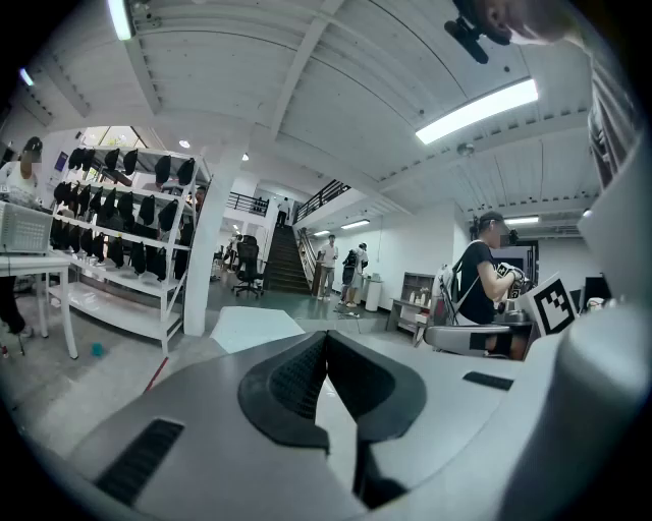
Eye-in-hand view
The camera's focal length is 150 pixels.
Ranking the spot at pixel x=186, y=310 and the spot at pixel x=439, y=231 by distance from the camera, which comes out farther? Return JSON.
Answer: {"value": "spot at pixel x=439, y=231"}
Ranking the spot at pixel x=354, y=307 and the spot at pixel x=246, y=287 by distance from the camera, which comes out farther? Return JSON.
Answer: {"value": "spot at pixel x=354, y=307"}
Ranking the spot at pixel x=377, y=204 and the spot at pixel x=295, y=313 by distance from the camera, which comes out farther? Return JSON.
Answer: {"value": "spot at pixel x=377, y=204"}
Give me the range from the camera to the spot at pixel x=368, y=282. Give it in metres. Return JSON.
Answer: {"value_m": 4.13}
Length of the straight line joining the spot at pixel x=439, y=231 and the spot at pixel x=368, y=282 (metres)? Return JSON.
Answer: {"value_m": 2.19}
